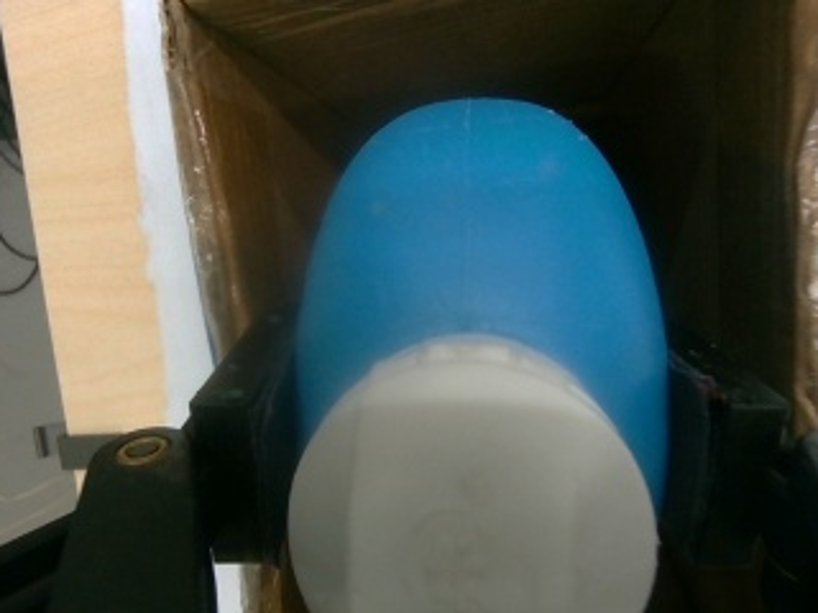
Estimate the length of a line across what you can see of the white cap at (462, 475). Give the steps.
True size ≈ 3.7 cm
Edge pixels: (295, 475), (640, 475)
Size in pixels = 640 − 295 = 345 px
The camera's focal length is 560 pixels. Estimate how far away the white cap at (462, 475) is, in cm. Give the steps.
Distance = focal length × true size ÷ size in pixels = 560 × 3.7 ÷ 345 = 6.0 cm
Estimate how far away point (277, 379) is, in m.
0.07
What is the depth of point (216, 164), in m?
0.10
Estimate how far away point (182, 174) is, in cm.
9.8
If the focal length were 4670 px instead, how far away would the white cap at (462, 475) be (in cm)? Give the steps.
Distance = focal length × true size ÷ size in pixels = 4670 × 3.7 ÷ 345 = 50.1 cm
